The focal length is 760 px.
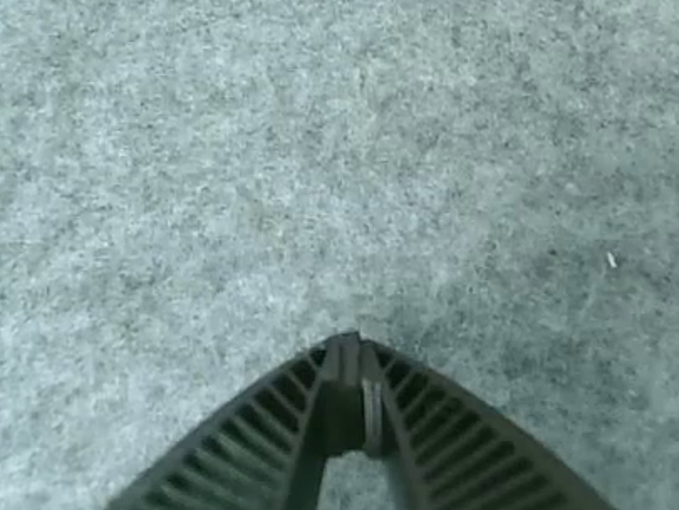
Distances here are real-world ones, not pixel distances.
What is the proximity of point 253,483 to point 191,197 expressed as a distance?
99 millimetres

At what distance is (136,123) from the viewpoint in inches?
7.51

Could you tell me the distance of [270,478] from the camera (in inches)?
3.84

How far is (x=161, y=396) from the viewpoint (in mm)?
168

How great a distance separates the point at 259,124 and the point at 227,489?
111mm

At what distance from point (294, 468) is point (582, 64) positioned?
13.7 cm

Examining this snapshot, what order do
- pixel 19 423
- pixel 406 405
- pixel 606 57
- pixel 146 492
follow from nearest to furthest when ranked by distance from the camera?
pixel 146 492 < pixel 406 405 < pixel 19 423 < pixel 606 57

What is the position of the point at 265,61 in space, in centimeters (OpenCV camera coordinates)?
(-1.9, -5.0, 19.5)

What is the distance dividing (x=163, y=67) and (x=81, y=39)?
0.91 inches

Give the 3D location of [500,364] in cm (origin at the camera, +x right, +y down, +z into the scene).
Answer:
(3.6, 2.4, 16.6)

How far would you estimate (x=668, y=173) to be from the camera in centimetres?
17.9

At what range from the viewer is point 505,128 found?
185 mm

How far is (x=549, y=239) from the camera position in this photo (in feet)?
0.57

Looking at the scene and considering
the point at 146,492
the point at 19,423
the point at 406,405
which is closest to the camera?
the point at 146,492

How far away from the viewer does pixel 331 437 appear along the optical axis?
12.1 centimetres

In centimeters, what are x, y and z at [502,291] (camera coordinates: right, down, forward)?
(3.7, 0.8, 17.2)

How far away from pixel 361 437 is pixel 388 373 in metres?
0.01

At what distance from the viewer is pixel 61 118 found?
0.19 meters

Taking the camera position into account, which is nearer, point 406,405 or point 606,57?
point 406,405

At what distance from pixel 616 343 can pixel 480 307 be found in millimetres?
31

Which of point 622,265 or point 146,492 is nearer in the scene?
point 146,492

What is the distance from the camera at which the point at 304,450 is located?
0.347 ft

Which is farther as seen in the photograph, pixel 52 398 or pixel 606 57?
pixel 606 57
